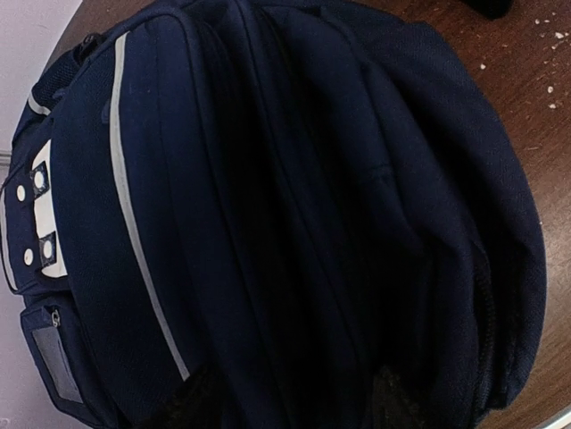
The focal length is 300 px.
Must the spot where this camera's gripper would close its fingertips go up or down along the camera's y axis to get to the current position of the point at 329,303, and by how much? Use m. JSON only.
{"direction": "up", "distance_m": 0.029}

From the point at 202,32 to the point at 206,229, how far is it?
0.232 ft

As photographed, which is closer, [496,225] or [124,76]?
[496,225]

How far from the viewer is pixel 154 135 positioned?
101 millimetres

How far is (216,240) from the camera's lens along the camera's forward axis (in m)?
0.088

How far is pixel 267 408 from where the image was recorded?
0.283 feet

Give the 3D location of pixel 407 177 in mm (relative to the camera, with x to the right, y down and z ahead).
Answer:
(33, -13, 83)

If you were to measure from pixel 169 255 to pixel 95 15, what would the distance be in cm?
41.1

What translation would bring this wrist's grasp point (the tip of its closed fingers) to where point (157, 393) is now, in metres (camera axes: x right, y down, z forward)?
(-0.074, 0.039, 0.041)

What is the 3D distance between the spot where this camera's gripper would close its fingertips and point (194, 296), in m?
0.045

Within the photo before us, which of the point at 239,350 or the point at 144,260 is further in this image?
the point at 144,260

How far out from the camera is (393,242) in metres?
0.090

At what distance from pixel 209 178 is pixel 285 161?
23 mm

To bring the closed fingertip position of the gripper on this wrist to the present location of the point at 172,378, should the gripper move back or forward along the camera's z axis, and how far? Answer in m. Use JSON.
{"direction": "forward", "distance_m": 0.034}

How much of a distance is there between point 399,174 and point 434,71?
0.044 meters

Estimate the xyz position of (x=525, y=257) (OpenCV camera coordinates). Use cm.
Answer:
(7.2, 1.1, 7.4)

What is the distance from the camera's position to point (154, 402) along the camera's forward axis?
136 millimetres

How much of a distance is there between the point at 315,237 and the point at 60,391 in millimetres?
327

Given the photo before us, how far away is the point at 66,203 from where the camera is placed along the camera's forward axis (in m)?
0.151

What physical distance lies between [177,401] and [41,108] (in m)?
0.293

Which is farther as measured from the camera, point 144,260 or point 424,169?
point 144,260

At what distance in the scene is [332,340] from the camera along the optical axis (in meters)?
0.088

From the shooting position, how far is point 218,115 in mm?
87

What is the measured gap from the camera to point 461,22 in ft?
0.423

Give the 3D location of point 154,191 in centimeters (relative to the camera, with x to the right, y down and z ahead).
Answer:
(-5.1, -1.2, 10.3)
